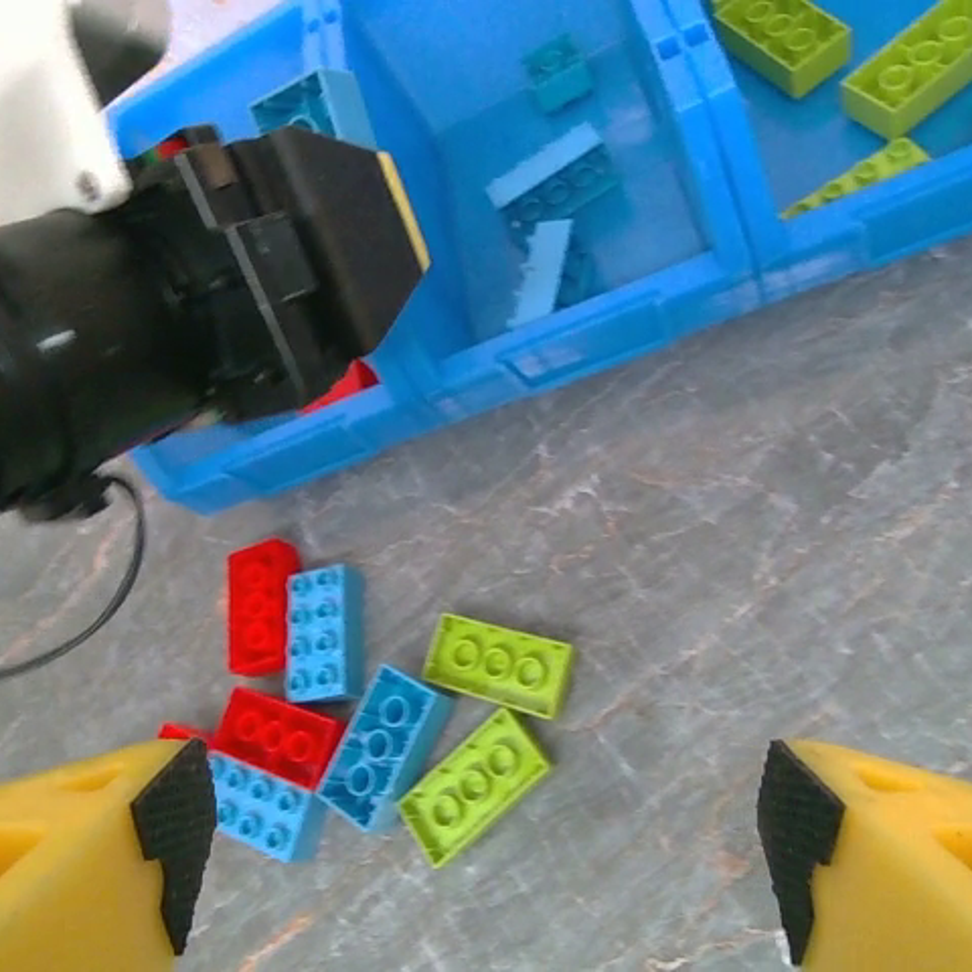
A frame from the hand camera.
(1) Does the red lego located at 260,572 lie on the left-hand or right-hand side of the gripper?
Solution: left
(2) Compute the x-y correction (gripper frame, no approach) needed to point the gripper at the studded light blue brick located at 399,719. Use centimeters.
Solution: 3.7 to the left / 17.9 down
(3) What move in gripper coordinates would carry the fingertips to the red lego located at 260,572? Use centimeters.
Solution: 11.5 to the left / 14.9 down / 27.7 forward
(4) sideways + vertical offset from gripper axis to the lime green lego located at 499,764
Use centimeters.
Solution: 0.7 to the right / 18.0 down
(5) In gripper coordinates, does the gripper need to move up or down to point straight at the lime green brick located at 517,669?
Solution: down
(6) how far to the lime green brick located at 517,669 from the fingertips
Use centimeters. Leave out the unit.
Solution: 25.1
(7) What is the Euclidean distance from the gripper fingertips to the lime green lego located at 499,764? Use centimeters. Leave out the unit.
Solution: 25.3
